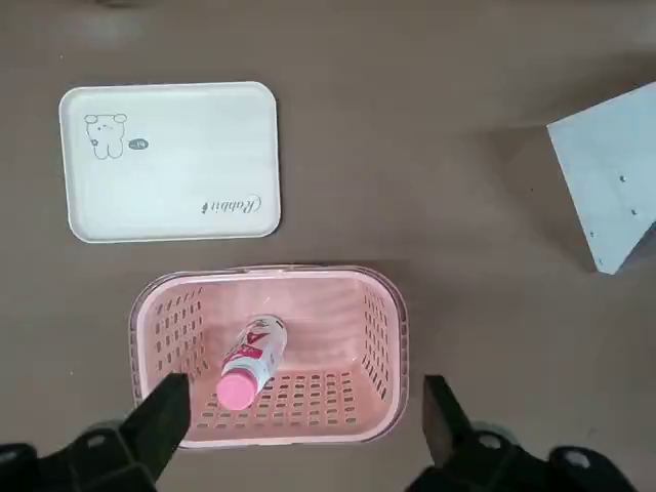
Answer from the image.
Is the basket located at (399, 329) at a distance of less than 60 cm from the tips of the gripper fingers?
Yes
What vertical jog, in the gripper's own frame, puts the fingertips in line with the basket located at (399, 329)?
Down 6.7 cm
